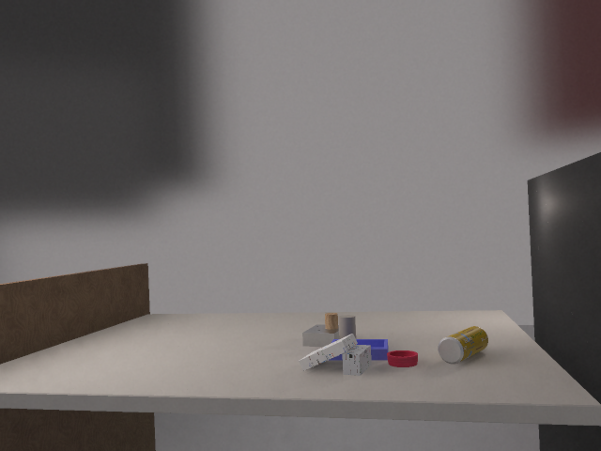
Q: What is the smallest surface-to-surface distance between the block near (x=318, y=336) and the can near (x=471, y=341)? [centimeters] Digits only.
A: 26
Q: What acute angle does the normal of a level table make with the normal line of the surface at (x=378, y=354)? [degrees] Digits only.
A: 89
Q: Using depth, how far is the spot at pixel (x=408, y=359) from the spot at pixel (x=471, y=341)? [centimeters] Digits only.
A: 14
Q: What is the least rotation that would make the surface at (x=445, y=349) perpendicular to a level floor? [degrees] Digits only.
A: 0
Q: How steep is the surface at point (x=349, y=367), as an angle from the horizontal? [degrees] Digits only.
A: 90
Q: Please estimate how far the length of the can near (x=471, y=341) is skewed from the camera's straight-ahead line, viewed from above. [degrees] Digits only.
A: 40
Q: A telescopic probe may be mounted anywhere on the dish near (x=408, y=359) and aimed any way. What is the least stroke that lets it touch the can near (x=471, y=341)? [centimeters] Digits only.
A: 4
